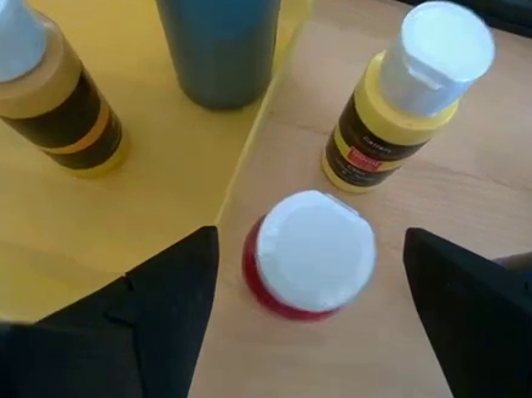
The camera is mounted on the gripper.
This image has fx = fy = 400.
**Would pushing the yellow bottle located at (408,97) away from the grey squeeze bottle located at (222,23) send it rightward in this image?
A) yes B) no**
A)

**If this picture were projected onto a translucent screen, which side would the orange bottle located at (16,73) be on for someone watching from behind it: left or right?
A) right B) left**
A)

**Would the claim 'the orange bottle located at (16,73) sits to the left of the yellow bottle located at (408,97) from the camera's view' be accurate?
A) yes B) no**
A)

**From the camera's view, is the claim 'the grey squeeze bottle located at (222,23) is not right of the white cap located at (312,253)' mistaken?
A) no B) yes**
A)

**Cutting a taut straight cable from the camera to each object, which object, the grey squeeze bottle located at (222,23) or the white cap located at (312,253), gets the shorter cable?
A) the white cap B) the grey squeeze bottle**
A)

